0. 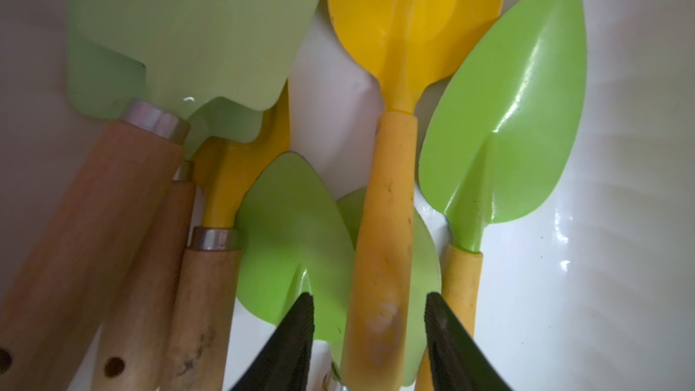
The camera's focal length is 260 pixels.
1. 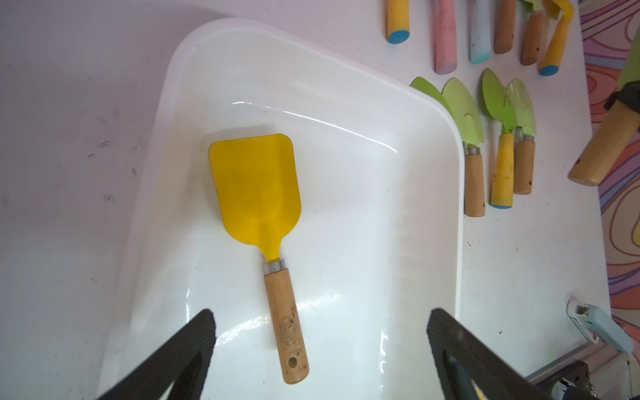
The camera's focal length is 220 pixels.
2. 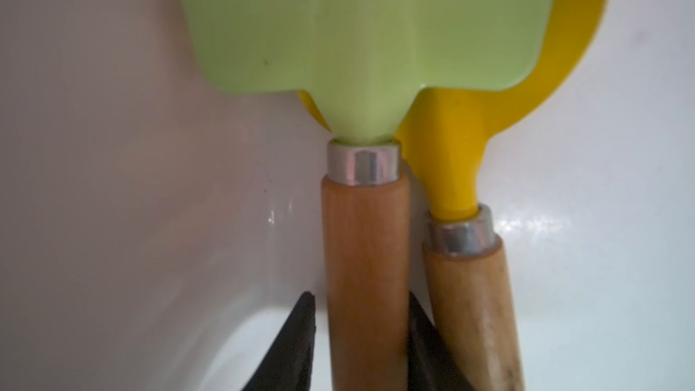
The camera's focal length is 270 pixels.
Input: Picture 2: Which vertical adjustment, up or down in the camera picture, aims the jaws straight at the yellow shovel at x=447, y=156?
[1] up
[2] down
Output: 1
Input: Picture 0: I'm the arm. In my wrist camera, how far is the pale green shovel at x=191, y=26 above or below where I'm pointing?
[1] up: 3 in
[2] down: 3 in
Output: 1
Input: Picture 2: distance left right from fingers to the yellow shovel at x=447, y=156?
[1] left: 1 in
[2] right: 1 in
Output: 2
